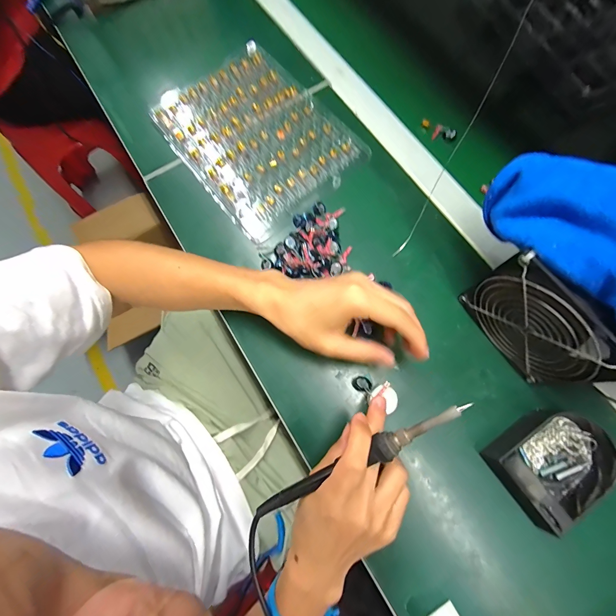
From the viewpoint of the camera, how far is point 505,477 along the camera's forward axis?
279 millimetres

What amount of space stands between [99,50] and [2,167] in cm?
83.0

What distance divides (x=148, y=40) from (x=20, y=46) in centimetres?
44.2

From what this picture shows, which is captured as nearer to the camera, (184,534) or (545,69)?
(184,534)

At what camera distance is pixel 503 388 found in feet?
1.050

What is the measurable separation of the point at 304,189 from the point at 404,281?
17.3cm

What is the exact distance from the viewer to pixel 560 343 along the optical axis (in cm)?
24.9

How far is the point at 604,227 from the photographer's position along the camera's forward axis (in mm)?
201

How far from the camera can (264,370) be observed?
1.090ft

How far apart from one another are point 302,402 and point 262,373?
5.4 centimetres

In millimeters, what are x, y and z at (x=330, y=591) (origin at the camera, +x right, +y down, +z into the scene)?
(19, 247, 262)

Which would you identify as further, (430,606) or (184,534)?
(184,534)

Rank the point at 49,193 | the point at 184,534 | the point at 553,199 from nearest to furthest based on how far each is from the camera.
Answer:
1. the point at 553,199
2. the point at 184,534
3. the point at 49,193

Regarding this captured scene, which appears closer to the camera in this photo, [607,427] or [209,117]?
[607,427]

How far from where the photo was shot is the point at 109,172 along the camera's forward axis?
1266 millimetres

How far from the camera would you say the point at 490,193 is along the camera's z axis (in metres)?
0.275

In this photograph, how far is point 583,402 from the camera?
313 millimetres

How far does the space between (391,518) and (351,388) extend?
0.386ft

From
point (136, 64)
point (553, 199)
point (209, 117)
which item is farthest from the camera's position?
point (136, 64)

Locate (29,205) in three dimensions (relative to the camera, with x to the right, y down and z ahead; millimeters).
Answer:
(-990, -366, 1072)

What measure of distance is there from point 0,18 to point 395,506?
1.040 metres

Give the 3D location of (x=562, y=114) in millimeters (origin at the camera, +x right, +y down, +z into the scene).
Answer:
(371, -282, 439)

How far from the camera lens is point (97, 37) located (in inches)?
18.99
